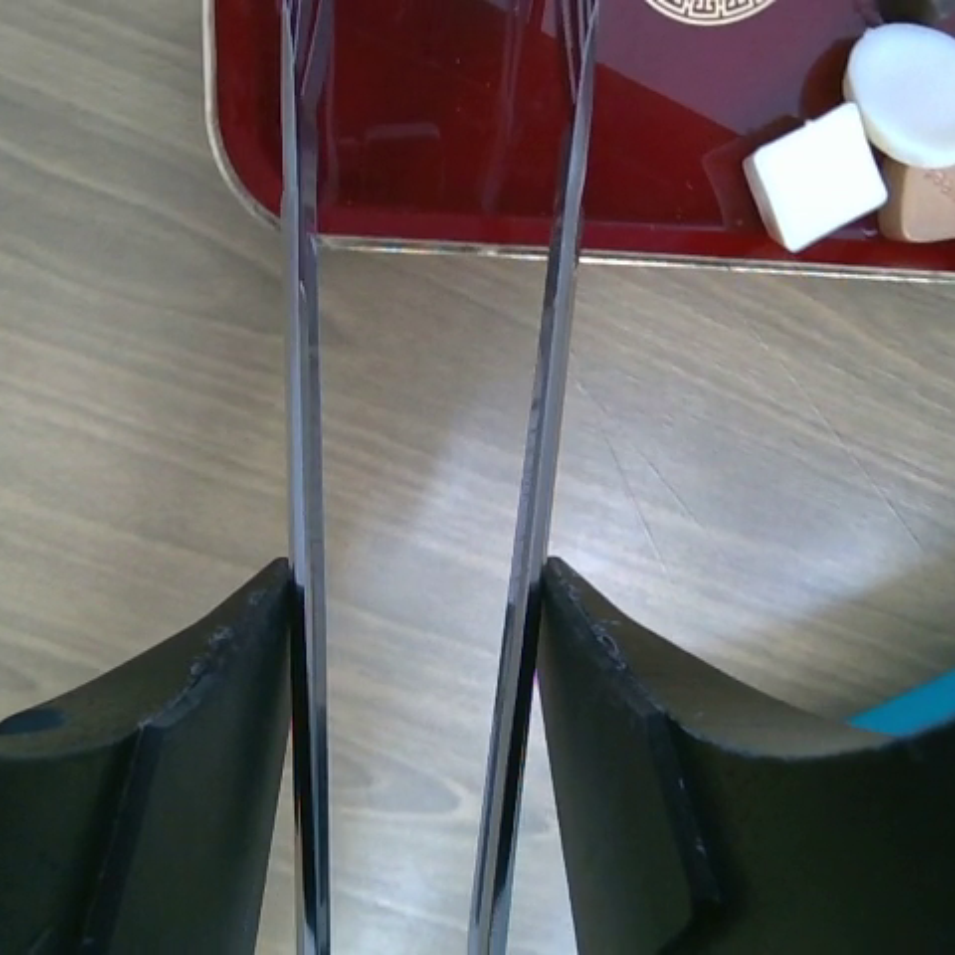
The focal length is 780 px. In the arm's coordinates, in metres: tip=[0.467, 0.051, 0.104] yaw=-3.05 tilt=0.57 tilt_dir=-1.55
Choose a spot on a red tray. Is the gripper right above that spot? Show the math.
Red tray: pixel (446, 98)
Going straight down, the gripper lands at: (405, 449)
Offset right in the image ≈ 0.012 m
Offset up in the image ≈ 0.096 m
Image right, in the arm's axes = (cos(yaw), sin(yaw)) = (cos(-3.05), sin(-3.05)) = (-0.996, -0.091)
Image up, in the arm's axes = (-sin(yaw), cos(yaw)) = (0.091, -0.996)
Move = offset right × image right + offset up × image up = 0.012 × (-0.996, -0.091) + 0.096 × (0.091, -0.996) = (-0.003, -0.097) m
Target = tip + move = (0.467, 0.051) + (-0.003, -0.097) = (0.464, -0.046) m
Distance to move = √((-0.003)² + (-0.097)²) = 0.097 m
Lined up (within 0.02 m)? 0.097 ≥ 0.02, so no
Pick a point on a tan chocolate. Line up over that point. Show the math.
Tan chocolate: pixel (938, 203)
Going straight down, the gripper lands at: (405, 449)
Offset right in the image ≈ 0.141 m
Offset up in the image ≈ 0.069 m
Image right, in the arm's axes = (cos(yaw), sin(yaw)) = (cos(-3.05), sin(-3.05)) = (-0.996, -0.091)
Image up, in the arm's axes = (-sin(yaw), cos(yaw)) = (0.091, -0.996)
Move = offset right × image right + offset up × image up = 0.141 × (-0.996, -0.091) + 0.069 × (0.091, -0.996) = (-0.134, -0.082) m
Target = tip + move = (0.467, 0.051) + (-0.134, -0.082) = (0.333, -0.031) m
Distance to move = √((-0.134)² + (-0.082)²) = 0.157 m
Lined up before the move (within 0.02 m)? 0.157 ≥ 0.02, so no
